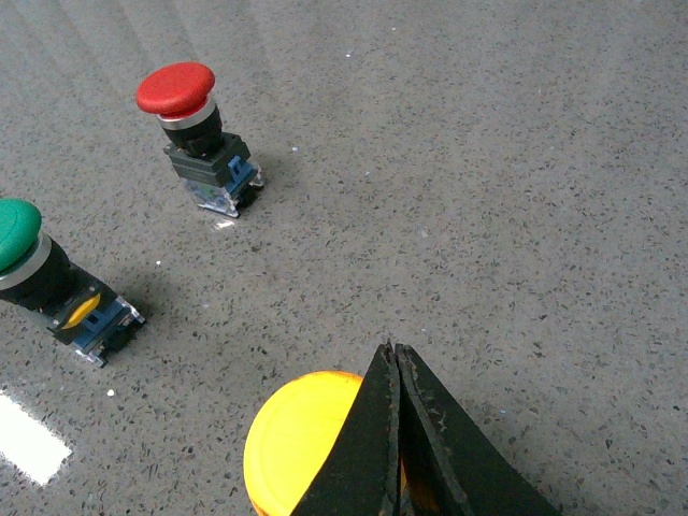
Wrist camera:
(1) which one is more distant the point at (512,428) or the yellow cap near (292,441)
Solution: The point at (512,428).
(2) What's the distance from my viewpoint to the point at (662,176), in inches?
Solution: Roughly 8.1 in.
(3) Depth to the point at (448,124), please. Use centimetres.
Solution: Roughly 25.2 cm.
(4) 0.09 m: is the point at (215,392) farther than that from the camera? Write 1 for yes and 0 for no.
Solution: 1
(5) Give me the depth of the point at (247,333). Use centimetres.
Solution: Roughly 19.1 cm.
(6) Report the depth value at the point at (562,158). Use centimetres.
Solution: Roughly 22.3 cm.
